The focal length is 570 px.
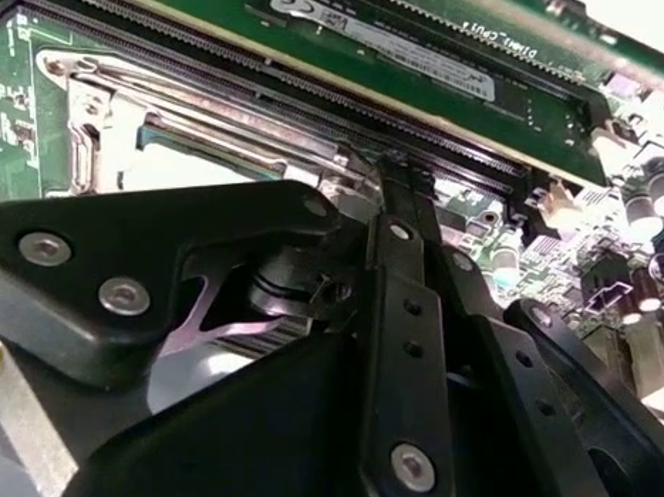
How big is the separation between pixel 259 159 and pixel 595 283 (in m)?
0.105

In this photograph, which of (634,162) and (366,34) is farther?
(634,162)

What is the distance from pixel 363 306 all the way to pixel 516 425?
0.029 m

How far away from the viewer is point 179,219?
91 mm

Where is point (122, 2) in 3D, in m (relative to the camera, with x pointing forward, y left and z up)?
(0.128, 0.048, 0.056)

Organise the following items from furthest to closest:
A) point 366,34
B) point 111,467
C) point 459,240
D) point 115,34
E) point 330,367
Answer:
1. point 459,240
2. point 115,34
3. point 366,34
4. point 330,367
5. point 111,467

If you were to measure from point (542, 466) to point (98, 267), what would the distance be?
6.2 cm

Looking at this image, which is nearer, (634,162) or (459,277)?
(459,277)

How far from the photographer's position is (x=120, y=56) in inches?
5.66

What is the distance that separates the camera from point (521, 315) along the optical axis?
0.115m

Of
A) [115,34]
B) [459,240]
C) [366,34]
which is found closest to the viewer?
[366,34]

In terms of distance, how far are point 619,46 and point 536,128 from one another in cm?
6.4

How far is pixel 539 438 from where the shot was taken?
0.239ft

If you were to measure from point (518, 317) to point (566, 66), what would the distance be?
0.058 m

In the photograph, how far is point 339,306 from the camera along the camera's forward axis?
100 mm

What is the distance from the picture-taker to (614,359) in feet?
0.593

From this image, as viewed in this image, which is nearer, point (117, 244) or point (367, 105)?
point (117, 244)

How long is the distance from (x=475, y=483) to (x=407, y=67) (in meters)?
0.074

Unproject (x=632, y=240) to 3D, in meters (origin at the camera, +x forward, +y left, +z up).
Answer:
(0.159, -0.087, 0.002)

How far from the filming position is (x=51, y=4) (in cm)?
13.1

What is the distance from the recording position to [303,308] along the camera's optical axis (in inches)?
4.27

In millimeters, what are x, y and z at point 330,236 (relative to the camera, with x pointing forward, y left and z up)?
(110, 0, 2)

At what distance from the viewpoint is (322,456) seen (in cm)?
6.8
